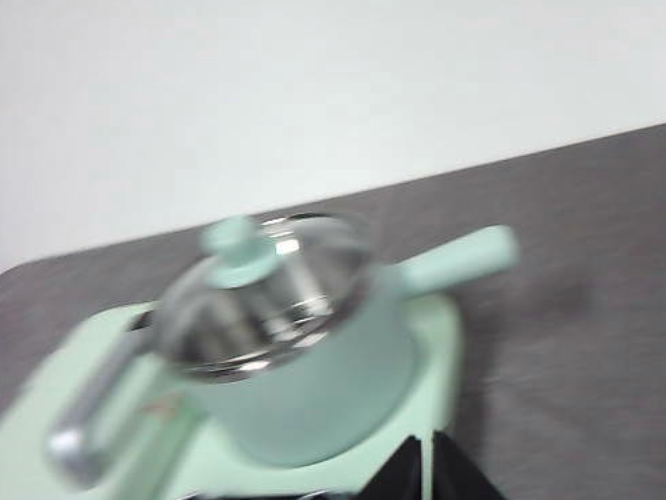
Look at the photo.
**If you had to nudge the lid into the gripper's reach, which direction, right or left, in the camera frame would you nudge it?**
right

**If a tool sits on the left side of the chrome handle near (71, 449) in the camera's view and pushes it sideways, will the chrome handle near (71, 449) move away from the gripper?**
no

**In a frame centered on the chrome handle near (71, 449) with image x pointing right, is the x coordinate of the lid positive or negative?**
positive

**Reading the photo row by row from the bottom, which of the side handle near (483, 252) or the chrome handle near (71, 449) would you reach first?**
the chrome handle

